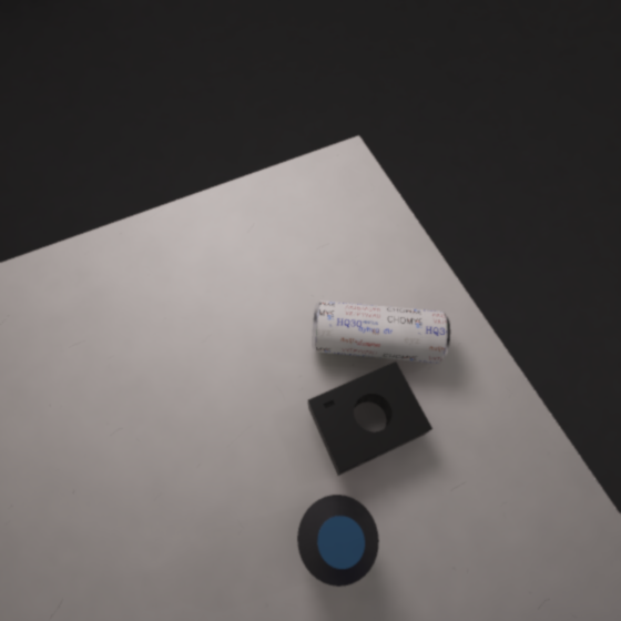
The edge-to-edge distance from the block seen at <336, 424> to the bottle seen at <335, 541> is 20 mm.
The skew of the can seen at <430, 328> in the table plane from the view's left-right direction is 6°.
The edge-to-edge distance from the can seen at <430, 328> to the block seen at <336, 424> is 6 mm.
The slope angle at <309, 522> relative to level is 57°.
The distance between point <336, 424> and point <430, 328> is 128 mm.
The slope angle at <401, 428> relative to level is 0°.
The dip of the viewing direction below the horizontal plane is 65°.
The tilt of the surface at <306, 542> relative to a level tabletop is 57°.
